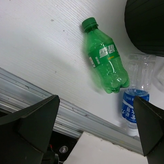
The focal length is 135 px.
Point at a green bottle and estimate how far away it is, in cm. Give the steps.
Pixel: (104, 63)
Opposite edges: (87, 18), (119, 91)
Span in the image = sqrt((119 - 87)**2 + (91 - 18)**2) = 80 px
True span ~ 15.9 cm
Distance from the camera = focal length * true span / span in the image = 135 * 15.9 / 80 = 26.8 cm
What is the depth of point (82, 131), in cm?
35.1
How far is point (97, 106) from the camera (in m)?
0.342
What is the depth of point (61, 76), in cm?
29.6
